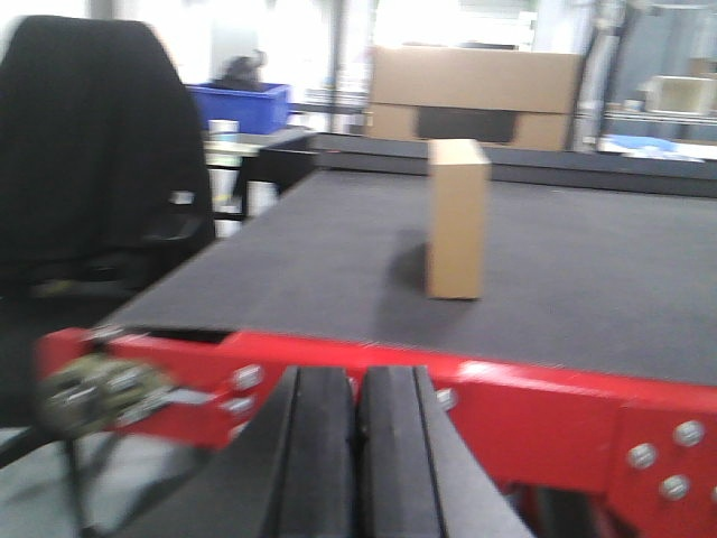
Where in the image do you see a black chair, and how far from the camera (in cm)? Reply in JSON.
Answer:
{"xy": [91, 168], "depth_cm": 106.2}

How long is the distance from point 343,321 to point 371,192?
60.9cm

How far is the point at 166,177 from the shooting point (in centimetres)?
110.5

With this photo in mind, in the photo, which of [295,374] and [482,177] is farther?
[482,177]

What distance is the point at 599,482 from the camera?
410mm

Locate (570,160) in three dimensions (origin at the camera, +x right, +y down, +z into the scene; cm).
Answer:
(49.1, -19.8, 123.0)

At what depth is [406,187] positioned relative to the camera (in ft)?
3.83

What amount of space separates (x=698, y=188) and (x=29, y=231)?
4.455ft

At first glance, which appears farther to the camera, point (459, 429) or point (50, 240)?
point (50, 240)

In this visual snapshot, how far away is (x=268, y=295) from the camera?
0.59 metres

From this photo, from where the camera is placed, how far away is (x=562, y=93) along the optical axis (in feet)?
4.02

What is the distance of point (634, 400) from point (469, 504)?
0.38 metres

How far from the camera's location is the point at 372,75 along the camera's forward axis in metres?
1.25

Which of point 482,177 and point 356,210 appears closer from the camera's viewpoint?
point 482,177

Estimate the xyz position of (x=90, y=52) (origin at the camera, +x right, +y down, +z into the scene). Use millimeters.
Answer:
(-493, -379, 1060)

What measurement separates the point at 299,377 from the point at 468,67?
4.048ft

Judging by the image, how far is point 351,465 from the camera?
0.275 ft

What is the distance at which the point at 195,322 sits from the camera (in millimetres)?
514
